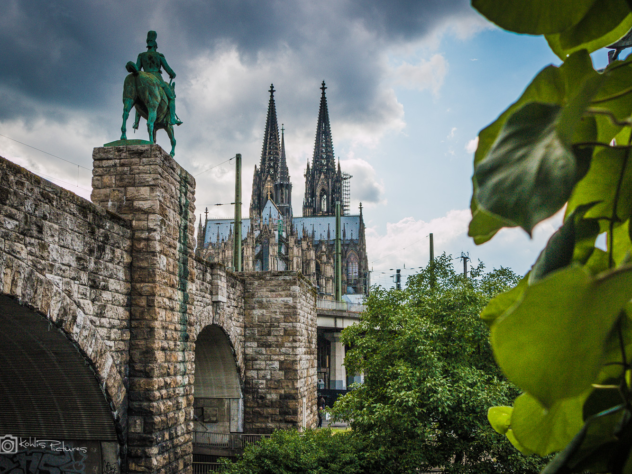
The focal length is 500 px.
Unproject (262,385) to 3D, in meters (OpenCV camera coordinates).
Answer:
(-1.34, 3.75, 12.80)

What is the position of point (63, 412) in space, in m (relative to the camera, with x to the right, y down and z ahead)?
(-3.46, 2.41, 7.05)

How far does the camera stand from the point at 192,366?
8318 millimetres

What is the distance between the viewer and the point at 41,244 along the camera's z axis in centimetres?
541

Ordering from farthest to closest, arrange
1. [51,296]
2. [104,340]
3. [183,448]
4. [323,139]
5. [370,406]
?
1. [323,139]
2. [370,406]
3. [183,448]
4. [104,340]
5. [51,296]

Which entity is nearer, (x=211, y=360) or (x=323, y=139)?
(x=211, y=360)

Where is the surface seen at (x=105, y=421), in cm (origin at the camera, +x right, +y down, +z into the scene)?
(-280, 246, 684)

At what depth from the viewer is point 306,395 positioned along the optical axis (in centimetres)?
1376

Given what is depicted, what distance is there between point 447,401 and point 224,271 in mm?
5427

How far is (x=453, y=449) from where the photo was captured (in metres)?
8.94

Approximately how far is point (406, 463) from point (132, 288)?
5.43m

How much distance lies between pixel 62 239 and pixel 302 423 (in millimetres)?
9042

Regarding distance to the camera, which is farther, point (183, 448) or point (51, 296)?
point (183, 448)

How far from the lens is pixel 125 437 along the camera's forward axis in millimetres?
6909

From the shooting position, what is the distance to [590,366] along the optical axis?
352 mm

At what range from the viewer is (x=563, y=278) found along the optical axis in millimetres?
341

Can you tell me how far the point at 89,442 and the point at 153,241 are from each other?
287 cm

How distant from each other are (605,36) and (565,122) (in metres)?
0.37

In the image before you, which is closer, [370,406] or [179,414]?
[179,414]

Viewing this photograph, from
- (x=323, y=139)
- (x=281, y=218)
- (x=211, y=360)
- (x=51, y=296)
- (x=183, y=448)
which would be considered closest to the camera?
(x=51, y=296)

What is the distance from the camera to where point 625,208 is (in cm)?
61

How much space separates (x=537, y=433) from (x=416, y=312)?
33.9 feet

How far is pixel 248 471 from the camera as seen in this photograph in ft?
26.0
